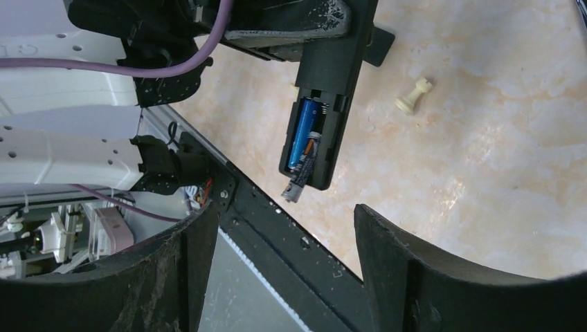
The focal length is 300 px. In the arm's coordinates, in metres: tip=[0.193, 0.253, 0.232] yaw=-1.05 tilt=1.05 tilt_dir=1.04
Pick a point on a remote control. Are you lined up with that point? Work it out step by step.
Remote control: at (331, 90)
Spot straight below the gripper: (424, 185)
Error right in the image ≈ 0.009 m, ignoring height (the point only appears left of the landing spot because of the viewpoint)
Error up in the image ≈ 0.063 m
Image right, in the arm's axes = (cos(yaw), sin(yaw)) = (cos(-1.05), sin(-1.05)) = (0.498, -0.867)
Image up, in the arm's axes = (-sin(yaw), cos(yaw)) = (0.867, 0.498)
Move = error right × image right + error up × image up = 0.009 × (0.498, -0.867) + 0.063 × (0.867, 0.498) = (0.059, 0.024) m
Target = tip + move = (0.193, 0.253) + (0.059, 0.024) = (0.252, 0.277) m
Distance to move = √(0.059² + 0.024²) = 0.064 m
Lined up (within 0.02 m)? 0.064 ≥ 0.02, so no
